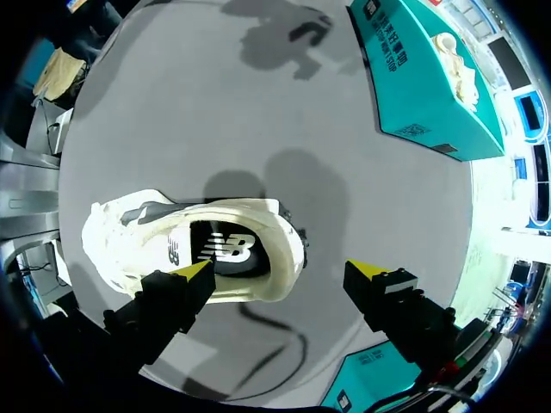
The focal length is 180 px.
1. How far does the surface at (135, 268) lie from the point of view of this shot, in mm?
117 mm from the camera.
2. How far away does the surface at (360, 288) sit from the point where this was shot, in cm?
7.8 cm from the camera.
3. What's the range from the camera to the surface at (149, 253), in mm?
Looks like 117 mm.
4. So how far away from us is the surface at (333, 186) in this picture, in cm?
Roughly 22.2 cm from the viewpoint.
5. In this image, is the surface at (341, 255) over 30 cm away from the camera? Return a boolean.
false
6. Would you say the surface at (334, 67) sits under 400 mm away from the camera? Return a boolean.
true
